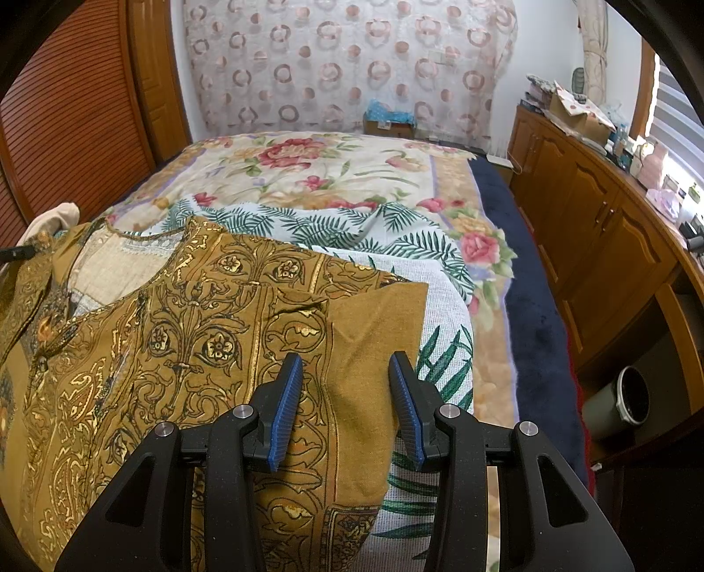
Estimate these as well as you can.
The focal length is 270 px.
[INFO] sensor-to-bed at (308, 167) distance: 86.8 centimeters
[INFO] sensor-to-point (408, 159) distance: 92.3 centimeters
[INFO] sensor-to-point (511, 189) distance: 153.0 centimeters
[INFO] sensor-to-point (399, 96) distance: 141.1 centimeters
